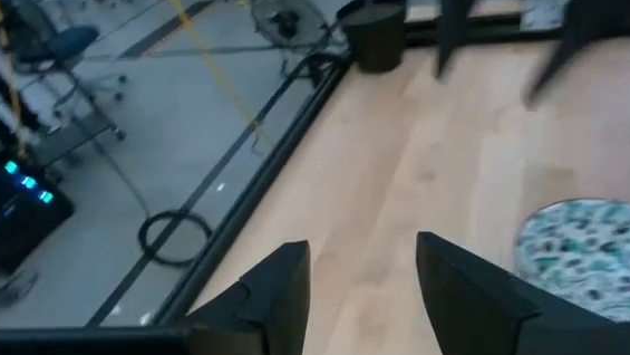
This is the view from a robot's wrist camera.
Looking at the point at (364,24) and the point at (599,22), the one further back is the point at (364,24).
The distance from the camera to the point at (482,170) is 41.1cm.
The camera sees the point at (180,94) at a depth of 283.2cm.
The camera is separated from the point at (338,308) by 33.9cm.
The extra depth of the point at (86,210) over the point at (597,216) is 178.1cm.
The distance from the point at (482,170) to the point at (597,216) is 13.9cm.
